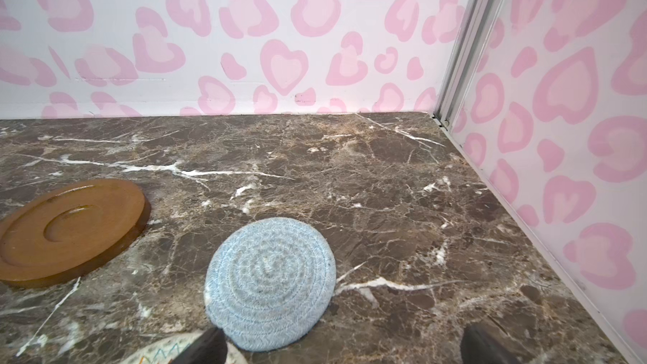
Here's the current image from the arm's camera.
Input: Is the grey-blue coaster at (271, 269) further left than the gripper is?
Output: Yes
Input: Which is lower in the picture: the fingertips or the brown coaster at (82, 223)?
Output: The fingertips
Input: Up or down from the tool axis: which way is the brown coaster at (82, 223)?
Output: Down
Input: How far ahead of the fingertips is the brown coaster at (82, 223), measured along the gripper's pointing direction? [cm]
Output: 13.0 cm
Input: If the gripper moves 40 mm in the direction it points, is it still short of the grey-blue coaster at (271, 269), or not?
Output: Yes
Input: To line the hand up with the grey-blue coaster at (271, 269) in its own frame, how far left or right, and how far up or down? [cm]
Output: Left 5.6 cm, down 5.0 cm
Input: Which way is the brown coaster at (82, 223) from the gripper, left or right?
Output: Left
